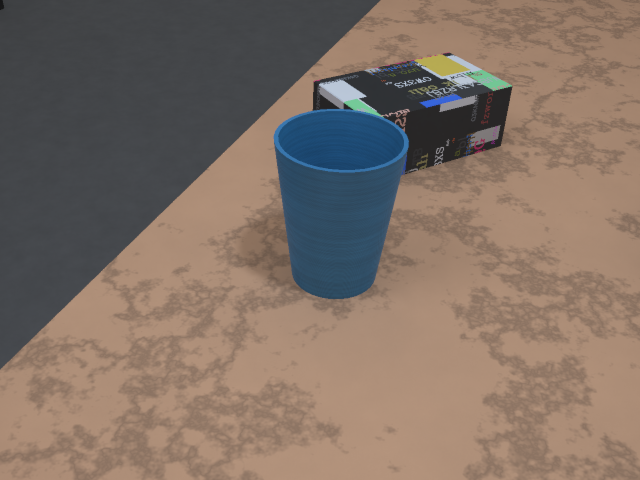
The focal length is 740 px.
Is the camera more than 1 m away from the box at (426, 105)?
no
For the spot at pixel (442, 107) and the cup at (338, 201), which is farther from the camera? Use a full sentence.
Checking the spot at pixel (442, 107) against the cup at (338, 201), the farther from the camera turns out to be the spot at pixel (442, 107).
The spot at pixel (294, 147) is how far from the camera? Use a full sentence.
The picture puts the spot at pixel (294, 147) at a depth of 0.520 m.
